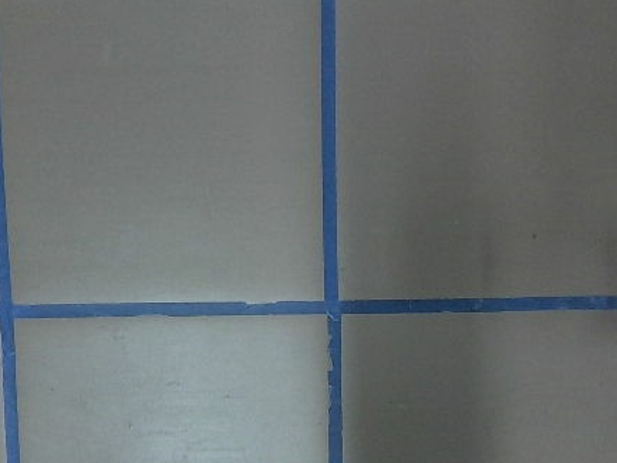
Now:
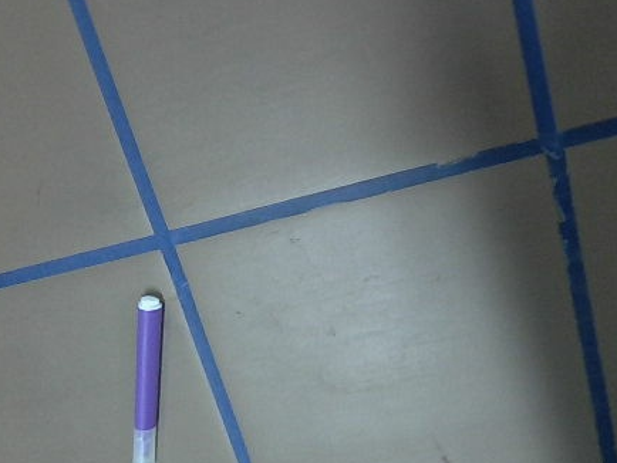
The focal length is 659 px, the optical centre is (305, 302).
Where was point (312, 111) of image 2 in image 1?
[157, 239]
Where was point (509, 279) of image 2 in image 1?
[283, 408]
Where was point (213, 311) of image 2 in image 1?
[30, 383]
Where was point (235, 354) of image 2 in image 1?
[38, 426]
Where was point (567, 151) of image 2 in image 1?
[343, 316]
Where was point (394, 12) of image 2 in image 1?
[236, 185]
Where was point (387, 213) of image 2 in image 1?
[198, 333]
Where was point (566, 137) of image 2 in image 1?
[344, 305]
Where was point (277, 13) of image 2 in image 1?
[149, 161]
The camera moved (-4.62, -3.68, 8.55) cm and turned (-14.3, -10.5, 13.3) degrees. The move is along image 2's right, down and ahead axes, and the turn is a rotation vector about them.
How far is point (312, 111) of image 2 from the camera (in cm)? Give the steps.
In image 1: (157, 239)
Lens distortion: small
Corrected for the turn = (157, 239) rotated by (14.3, 10.5, -13.3) degrees = (245, 94)
Shift in x = 245 - 312 = -67 px
Pixels from centre = 245 - 305 = -60 px
Depth = (focal length * move right - pixels from centre * move ahead) / shift = (659 * (-4.62) - (-60) * 8.55) / (-67) = (-3044.58 - (-513)) / (-67) = -2531.58 / (-67) = 37.8 cm
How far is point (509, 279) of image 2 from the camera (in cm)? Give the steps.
In image 1: (283, 408)
Lens distortion: small
Corrected for the turn = (283, 408) rotated by (14.3, 10.5, -13.3) degrees = (410, 232)
Shift in x = 410 - 509 = -99 px
Pixels from centre = 410 - 305 = 105 px
Depth = (focal length * move right - pixels from centre * move ahead) / shift = (659 * (-4.62) - 105 * 8.55) / (-99) = (-3044.58 - 897.75) / (-99) = -3942.33 / (-99) = 39.8 cm
